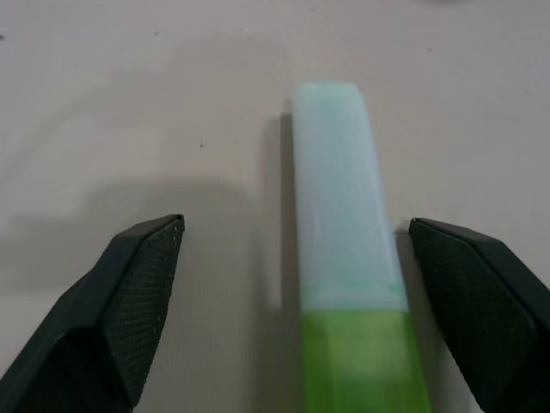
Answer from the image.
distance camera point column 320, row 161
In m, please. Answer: Its depth is about 0.093 m.
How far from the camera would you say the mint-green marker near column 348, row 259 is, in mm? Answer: The mint-green marker near column 348, row 259 sits about 80 mm away.
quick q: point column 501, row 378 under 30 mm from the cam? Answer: No
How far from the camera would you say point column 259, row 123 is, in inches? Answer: Close to 4.8 in.
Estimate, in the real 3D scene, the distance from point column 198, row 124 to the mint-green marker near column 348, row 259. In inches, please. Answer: 2.9 in
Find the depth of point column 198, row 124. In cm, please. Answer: 12.1 cm from the camera.
